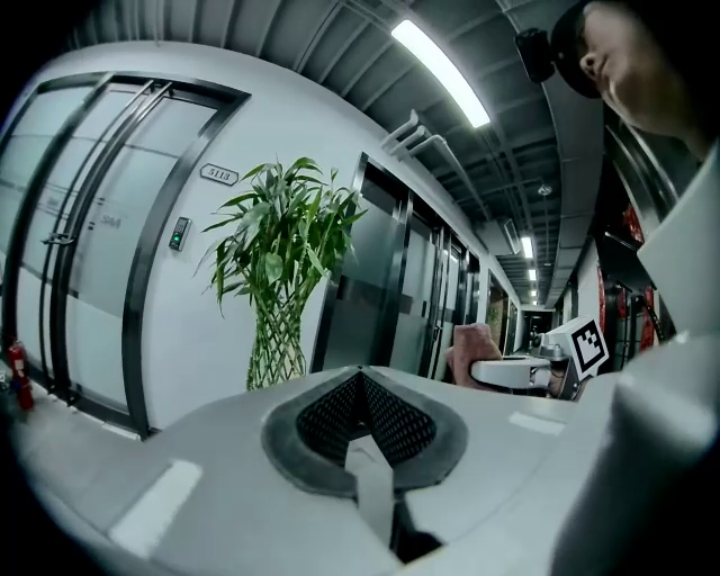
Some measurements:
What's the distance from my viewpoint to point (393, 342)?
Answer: 61.3 inches.
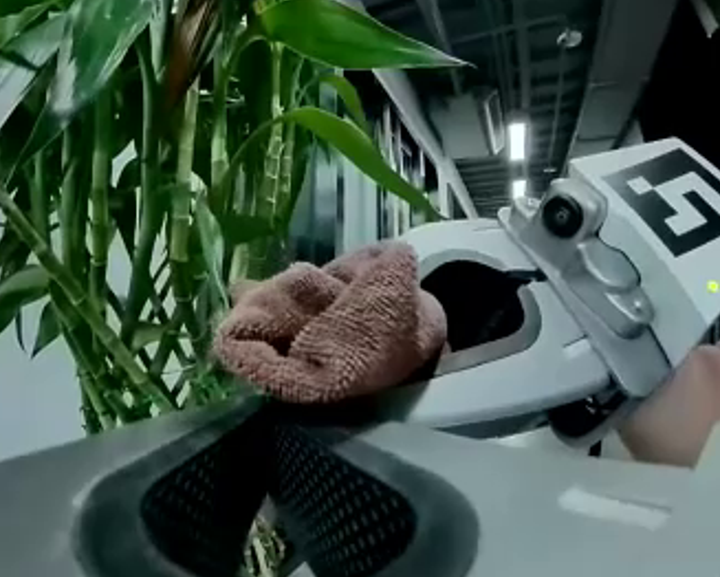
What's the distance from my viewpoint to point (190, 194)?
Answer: 8.8 inches.
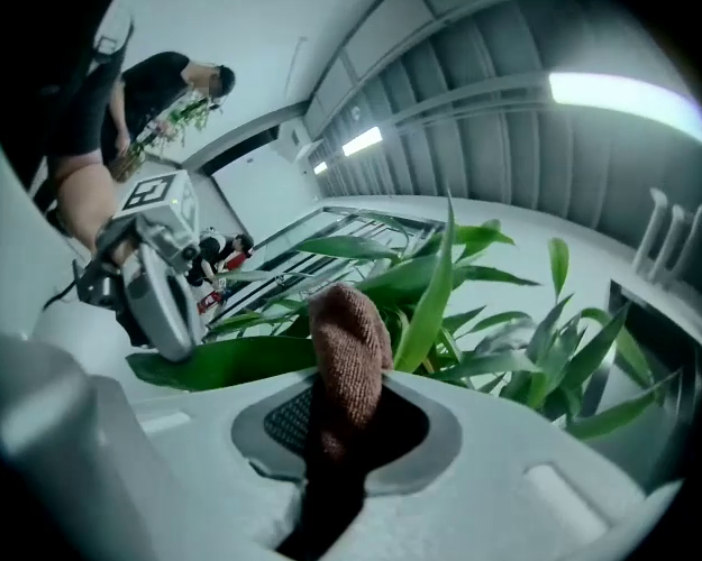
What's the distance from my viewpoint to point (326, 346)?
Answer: 3.2 inches.
